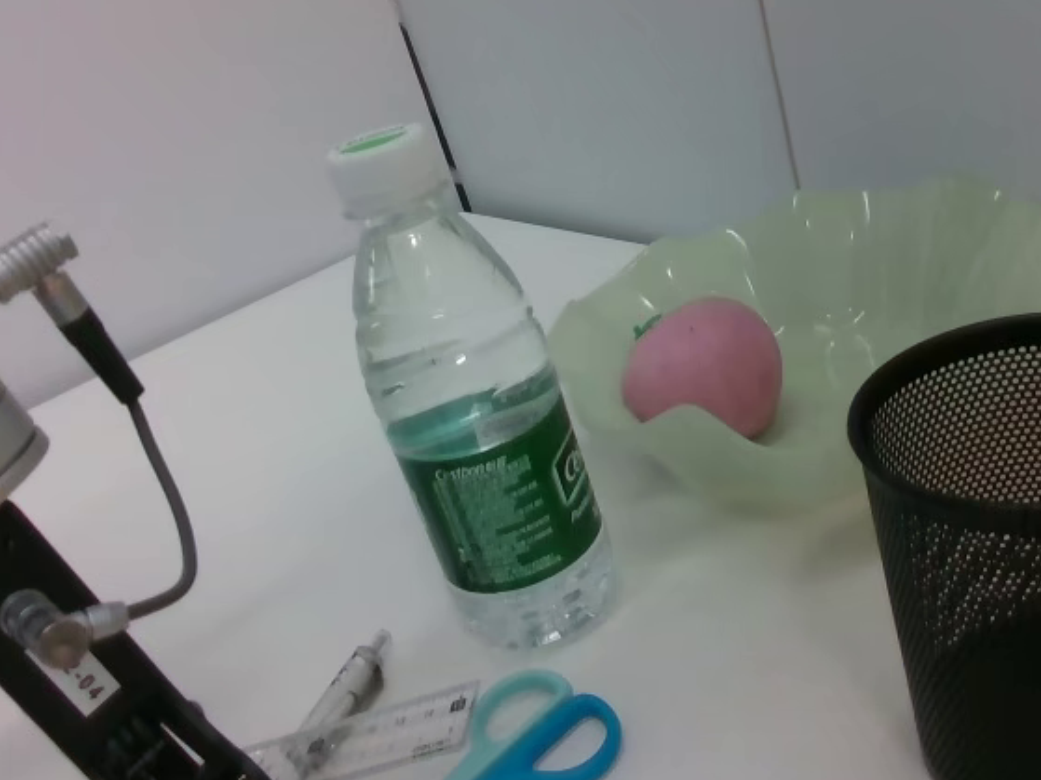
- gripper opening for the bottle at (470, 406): 5.7 cm
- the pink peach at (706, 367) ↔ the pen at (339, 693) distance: 17.8 cm
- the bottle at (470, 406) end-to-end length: 17.8 cm
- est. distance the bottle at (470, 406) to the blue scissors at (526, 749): 10.4 cm
